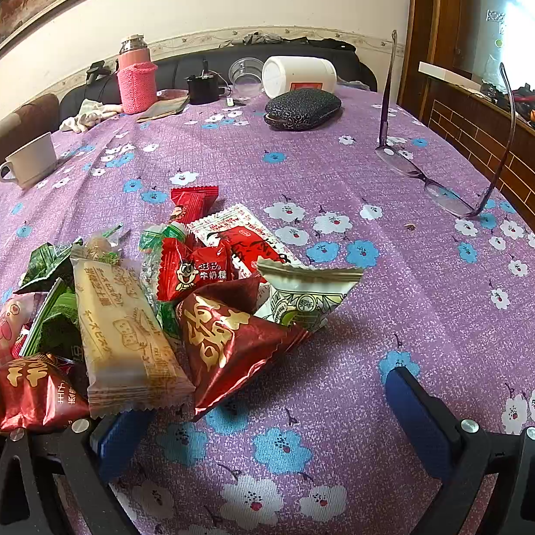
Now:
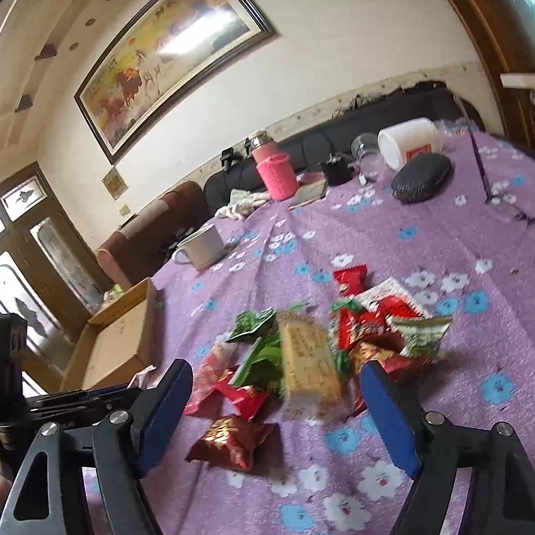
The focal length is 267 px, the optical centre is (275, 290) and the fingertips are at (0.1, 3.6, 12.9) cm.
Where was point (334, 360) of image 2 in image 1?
[155, 316]
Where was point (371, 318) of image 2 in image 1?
[210, 256]
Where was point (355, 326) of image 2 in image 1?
[185, 267]
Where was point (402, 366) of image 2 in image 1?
[273, 339]
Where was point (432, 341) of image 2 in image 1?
[325, 306]
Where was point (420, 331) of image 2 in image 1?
[306, 288]
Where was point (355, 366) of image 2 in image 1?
[189, 330]
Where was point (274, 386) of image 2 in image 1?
[80, 353]
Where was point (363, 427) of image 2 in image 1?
[209, 423]
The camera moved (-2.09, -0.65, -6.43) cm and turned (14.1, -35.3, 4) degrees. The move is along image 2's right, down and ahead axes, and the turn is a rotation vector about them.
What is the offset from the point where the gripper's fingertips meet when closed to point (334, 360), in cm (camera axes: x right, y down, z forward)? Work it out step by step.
Same point in image 1: (155, 316)
Lens distortion: too large to triangulate
Estimated depth ≈ 18.7 cm
Right of the camera ≈ 4.4 cm
Down from the camera ≈ 5.1 cm
From the fingertips = (right, down, depth) − fingertips = (4.4, 5.1, 18.7) − (0.1, 3.6, 12.9) = (4.3, 1.5, 5.8) cm
Between the fingers? no
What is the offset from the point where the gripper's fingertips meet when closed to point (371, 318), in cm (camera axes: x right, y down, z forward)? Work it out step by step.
Same point in image 1: (210, 256)
Lens distortion: too large to triangulate
Estimated depth ≈ 18.9 cm
Right of the camera ≈ 7.2 cm
Down from the camera ≈ 2.0 cm
From the fingertips = (right, down, depth) − fingertips = (7.2, 2.0, 18.9) − (0.1, 3.6, 12.9) = (7.1, -1.6, 6.0) cm
Between the fingers? no
